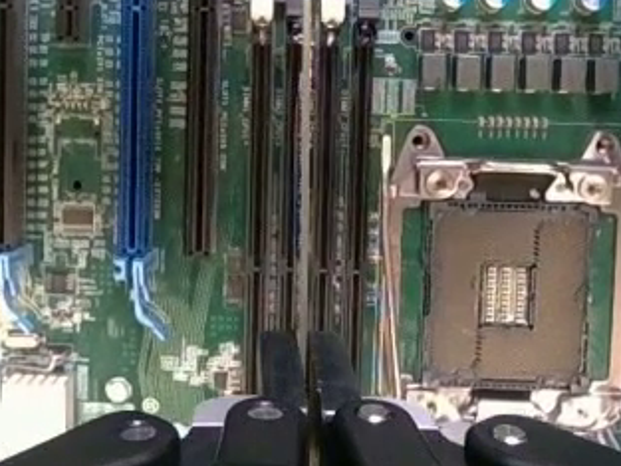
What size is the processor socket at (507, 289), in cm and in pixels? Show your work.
Real size ~ 5.7 cm
Endpoints: (502, 387), (513, 205)
Size in pixels = sqrt((513 - 502)**2 + (387 - 205)**2) = 182 px
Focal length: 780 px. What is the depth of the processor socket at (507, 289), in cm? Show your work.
Distance = focal length * real size / size in pixels = 780 * 5.7 / 182 = 24.4 cm
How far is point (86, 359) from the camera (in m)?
0.248
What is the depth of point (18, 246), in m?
0.244
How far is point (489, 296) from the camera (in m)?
0.241
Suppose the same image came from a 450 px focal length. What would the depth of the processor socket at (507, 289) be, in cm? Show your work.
Distance = focal length * real size / size in pixels = 450 * 5.7 / 182 = 14.1 cm
